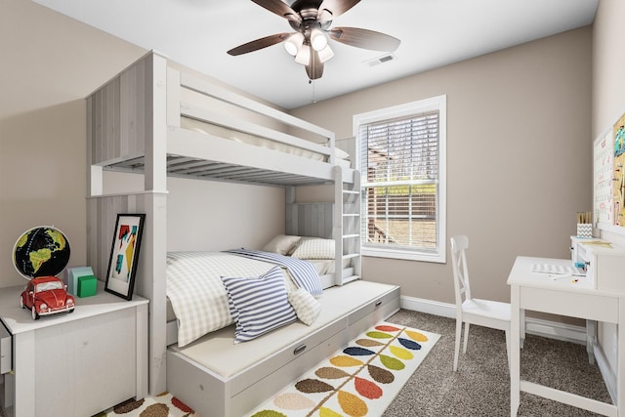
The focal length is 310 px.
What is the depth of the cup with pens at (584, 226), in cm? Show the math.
Edges: (585, 212), (584, 238)
True size ~ 17.9 cm
Apparent size = sqrt((585 - 584)**2 + (238 - 212)**2) = 26 px
Depth = focal length * true size / apparent size = 310 * 17.9 / 26 = 213.4 cm
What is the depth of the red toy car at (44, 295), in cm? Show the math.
Edges: (20, 299), (74, 299)
True size ~ 26.1 cm
Apparent size = 74 - 20 = 54 px
Depth = focal length * true size / apparent size = 310 * 26.1 / 54 = 149.8 cm
